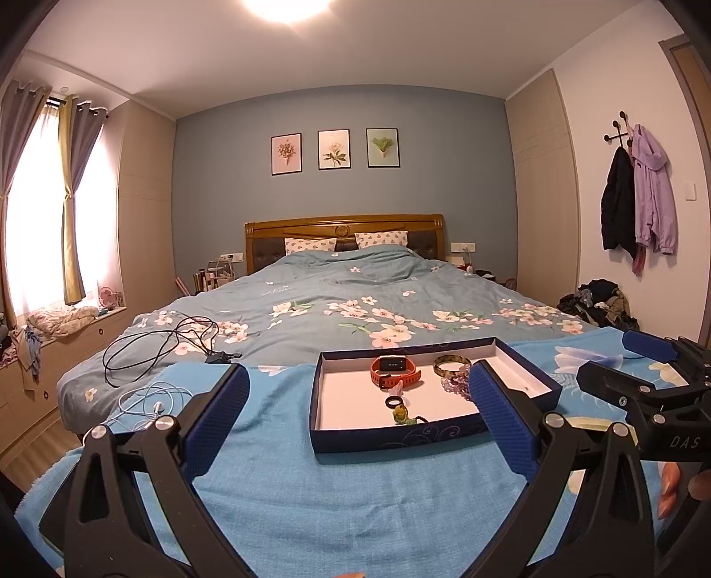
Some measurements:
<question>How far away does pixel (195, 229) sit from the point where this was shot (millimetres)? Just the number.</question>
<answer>2402</answer>
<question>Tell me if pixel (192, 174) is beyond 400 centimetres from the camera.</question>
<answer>No</answer>
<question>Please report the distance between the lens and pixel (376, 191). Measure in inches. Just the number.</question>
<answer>93.0</answer>
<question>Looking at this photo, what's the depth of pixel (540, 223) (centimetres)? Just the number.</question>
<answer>203.7</answer>
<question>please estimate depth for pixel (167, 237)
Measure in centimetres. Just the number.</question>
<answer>231.7</answer>
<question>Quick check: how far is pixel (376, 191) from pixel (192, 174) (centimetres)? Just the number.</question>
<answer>191.1</answer>
